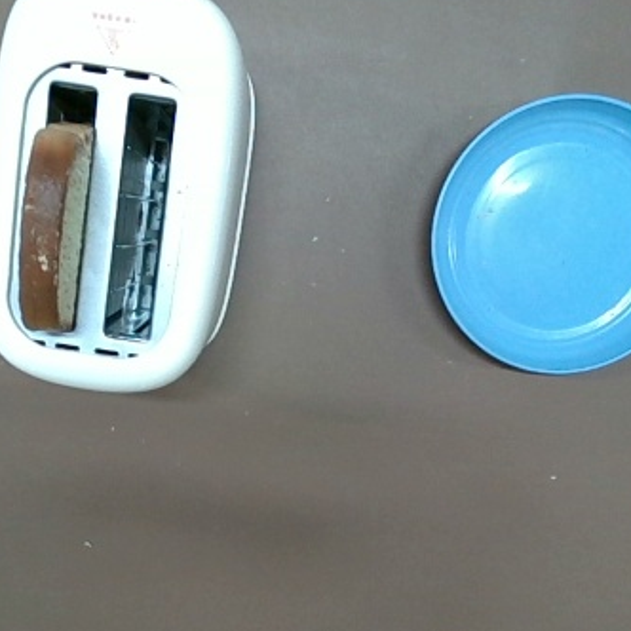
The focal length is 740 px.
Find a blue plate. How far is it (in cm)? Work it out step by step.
Location: (567, 246)
Edges: (568, 95), (568, 371)
Size in pixels = 371 − 95 = 276 px
Actual size ≈ 19.7 cm
Depth = focal length × actual size / size in pixels = 740 × 19.7 / 276 = 52.8 cm
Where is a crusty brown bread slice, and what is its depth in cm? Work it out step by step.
Location: (59, 160)
Edges: (42, 329), (63, 124)
Size in pixels = √((63 − 42)² + (329 − 124)²) = 206 px
Actual size ≈ 9.8 cm
Depth = focal length × actual size / size in pixels = 740 × 9.8 / 206 = 35.2 cm
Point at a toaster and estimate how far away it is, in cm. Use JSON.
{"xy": [124, 52], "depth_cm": 37.4}
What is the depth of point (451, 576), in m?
0.606
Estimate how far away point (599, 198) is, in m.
0.537
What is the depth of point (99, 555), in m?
0.603
